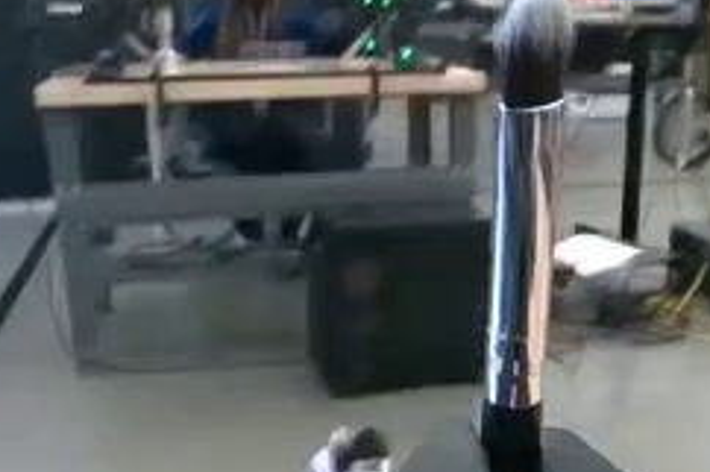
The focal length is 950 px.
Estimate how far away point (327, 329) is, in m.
2.537
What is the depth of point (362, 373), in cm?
256.2
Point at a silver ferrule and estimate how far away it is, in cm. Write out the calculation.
Pixel: (529, 130)
Opposite edges: (510, 408), (531, 110)
Size in the image = √((531 - 510)² + (408 - 110)²) = 299 px
True size ≈ 3.0 cm
Distance from the camera = focal length × true size / size in the image = 950 × 3.0 / 299 = 9.5 cm
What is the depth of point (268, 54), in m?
2.932
